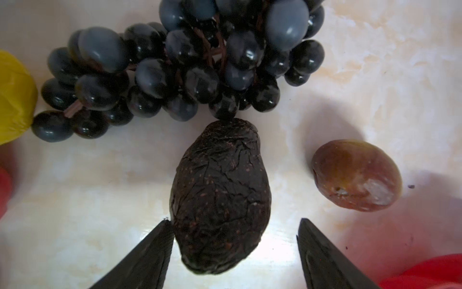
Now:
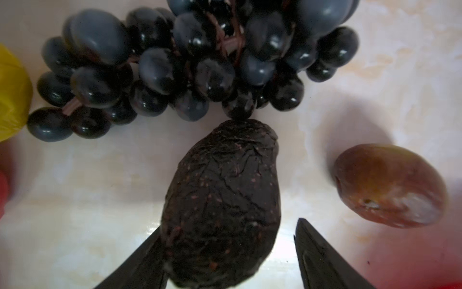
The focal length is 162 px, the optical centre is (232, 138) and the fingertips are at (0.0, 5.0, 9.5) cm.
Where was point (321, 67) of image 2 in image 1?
[296, 73]
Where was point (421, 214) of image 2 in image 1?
[379, 197]
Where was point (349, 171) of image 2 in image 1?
[323, 163]
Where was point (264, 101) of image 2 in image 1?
[247, 103]
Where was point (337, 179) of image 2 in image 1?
[314, 171]
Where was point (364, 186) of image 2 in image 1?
[334, 175]
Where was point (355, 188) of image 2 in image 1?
[327, 178]
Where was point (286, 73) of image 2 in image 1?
[265, 79]
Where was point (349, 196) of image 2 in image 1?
[323, 185]
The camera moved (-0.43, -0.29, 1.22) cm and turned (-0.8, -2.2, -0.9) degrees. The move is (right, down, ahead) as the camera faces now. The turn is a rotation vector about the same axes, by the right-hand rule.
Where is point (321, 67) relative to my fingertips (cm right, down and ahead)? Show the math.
Same point in image 1: (296, 73)
Lens distortion: small
Corrected for the turn = (296, 73) rotated by (0.8, 2.2, 0.9) degrees = (305, 70)
Parallax in x = 305 - 321 = -16 px
Pixels from centre = 305 - 232 = 73 px
Depth = (focal length * move right - pixels from centre * move ahead) / parallax = (162 * (-0.43) - 73 * 1.22) / (-16) = (-69.66 - 89.06) / (-16) = -158.72 / (-16) = 9.9 cm
Right of the camera: about 5.4 cm
Down from the camera: about -4.1 cm
From the fingertips = (right, down, depth) - fingertips = (5.4, -4.1, 9.9) - (0.0, 5.0, 9.5) = (5.4, -9.1, 0.4) cm
Would the fingertips close on that exact spot? no
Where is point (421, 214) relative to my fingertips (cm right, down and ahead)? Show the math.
Same point in image 1: (379, 197)
Lens distortion: small
Corrected for the turn = (379, 197) rotated by (0.8, 2.2, 0.9) degrees = (389, 199)
Parallax in x = 389 - 421 = -32 px
Pixels from centre = 389 - 232 = 157 px
Depth = (focal length * move right - pixels from centre * move ahead) / parallax = (162 * (-0.43) - 157 * 1.22) / (-32) = (-69.66 - 191.54) / (-32) = -261.2 / (-32) = 8.2 cm
Right of the camera: about 9.6 cm
Down from the camera: about 3.6 cm
From the fingertips = (right, down, depth) - fingertips = (9.6, 3.6, 8.2) - (0.0, 5.0, 9.5) = (9.6, -1.4, -1.3) cm
Would the fingertips close on that exact spot? no
